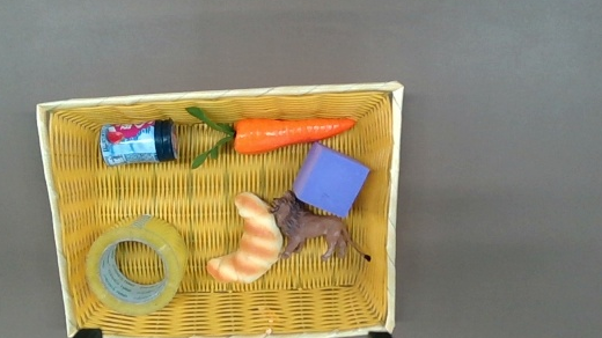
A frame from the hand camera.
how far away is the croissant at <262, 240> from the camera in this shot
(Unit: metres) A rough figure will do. about 0.53 metres
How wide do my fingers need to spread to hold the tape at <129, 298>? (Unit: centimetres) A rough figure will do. about 12 centimetres
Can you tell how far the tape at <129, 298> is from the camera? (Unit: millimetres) about 538 millimetres
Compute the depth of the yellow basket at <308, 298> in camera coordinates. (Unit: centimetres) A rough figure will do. about 56 centimetres
